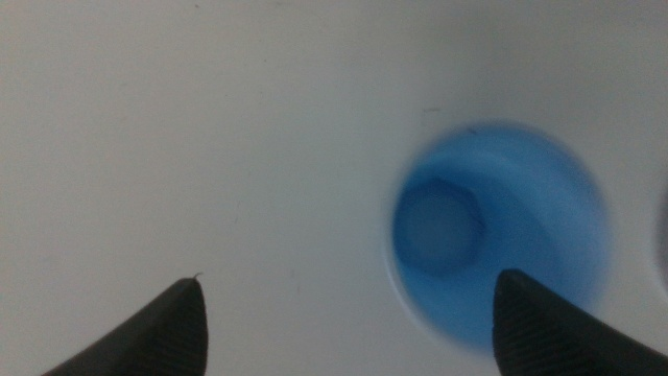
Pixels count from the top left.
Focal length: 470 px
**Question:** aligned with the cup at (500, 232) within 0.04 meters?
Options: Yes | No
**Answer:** No

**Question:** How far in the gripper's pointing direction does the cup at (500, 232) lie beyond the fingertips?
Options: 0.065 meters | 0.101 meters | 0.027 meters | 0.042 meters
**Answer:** 0.101 meters

